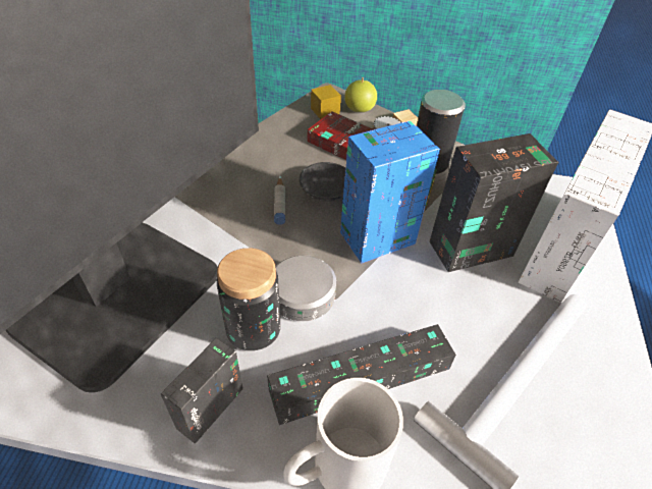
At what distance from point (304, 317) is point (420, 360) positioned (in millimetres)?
149

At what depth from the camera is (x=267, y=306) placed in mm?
543

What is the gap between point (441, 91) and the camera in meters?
0.777

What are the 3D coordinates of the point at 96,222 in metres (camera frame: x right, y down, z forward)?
(-0.250, -0.024, 0.550)

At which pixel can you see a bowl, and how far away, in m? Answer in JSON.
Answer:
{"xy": [323, 180], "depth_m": 0.806}

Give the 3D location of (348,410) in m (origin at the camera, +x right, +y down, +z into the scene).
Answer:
(0.023, 0.166, 0.506)

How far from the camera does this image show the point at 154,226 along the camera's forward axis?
73.1cm

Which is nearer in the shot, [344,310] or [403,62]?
[344,310]

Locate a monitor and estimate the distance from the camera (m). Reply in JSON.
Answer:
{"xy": [55, 174], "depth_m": 0.480}

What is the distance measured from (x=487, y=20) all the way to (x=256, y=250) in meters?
0.764

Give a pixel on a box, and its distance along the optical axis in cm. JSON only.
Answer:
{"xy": [588, 206], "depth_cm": 55.8}

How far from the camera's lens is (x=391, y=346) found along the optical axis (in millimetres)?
572

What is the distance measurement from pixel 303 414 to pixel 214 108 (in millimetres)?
384

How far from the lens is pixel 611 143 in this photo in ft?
2.077

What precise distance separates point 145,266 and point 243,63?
0.294 m

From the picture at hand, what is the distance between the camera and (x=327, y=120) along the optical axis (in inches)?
34.57

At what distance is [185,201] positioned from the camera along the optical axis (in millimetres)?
768

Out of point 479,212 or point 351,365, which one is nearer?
point 351,365

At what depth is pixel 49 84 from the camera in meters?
0.436

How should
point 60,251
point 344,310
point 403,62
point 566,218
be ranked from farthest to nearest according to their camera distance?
1. point 403,62
2. point 344,310
3. point 566,218
4. point 60,251
